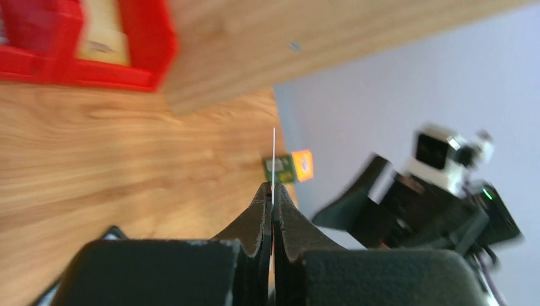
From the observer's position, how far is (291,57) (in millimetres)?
322

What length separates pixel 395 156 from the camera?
74.1cm

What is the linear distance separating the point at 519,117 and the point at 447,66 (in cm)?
19.3

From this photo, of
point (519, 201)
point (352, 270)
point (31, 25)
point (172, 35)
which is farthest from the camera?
point (519, 201)

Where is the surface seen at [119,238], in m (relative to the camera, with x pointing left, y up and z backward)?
(0.168, -0.089, -0.295)

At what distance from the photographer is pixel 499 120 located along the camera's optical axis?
2.095 feet

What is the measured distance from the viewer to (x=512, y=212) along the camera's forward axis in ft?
2.13

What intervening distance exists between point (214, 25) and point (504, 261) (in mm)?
829

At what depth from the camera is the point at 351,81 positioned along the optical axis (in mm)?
765

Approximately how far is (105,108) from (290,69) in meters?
0.22

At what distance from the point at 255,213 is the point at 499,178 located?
779 millimetres

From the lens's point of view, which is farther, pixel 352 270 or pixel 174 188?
pixel 174 188

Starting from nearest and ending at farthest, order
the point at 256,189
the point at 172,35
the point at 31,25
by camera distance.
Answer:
the point at 31,25, the point at 172,35, the point at 256,189

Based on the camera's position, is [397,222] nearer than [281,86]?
Yes

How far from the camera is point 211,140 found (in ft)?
1.60

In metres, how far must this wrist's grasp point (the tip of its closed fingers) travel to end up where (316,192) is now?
0.71

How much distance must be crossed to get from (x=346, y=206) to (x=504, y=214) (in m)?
0.17

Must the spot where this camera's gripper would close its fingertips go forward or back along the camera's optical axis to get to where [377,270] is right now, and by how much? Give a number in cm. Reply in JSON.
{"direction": "back", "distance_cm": 11.8}

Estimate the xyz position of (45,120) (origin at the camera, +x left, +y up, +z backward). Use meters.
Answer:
(0.217, 0.033, -0.257)

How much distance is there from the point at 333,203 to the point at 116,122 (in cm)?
26.8

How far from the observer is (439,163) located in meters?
0.30

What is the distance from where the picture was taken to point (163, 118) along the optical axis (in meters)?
0.39

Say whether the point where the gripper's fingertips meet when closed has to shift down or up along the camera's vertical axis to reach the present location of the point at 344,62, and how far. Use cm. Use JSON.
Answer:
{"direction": "up", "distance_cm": 12.2}

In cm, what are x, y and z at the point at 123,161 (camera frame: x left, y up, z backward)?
(17.8, -0.7, -32.3)

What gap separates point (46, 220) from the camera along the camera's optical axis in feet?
0.80

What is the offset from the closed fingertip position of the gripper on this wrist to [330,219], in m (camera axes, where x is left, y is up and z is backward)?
(-0.061, -0.052, -0.149)

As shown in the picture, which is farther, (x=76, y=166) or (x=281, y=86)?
(x=281, y=86)
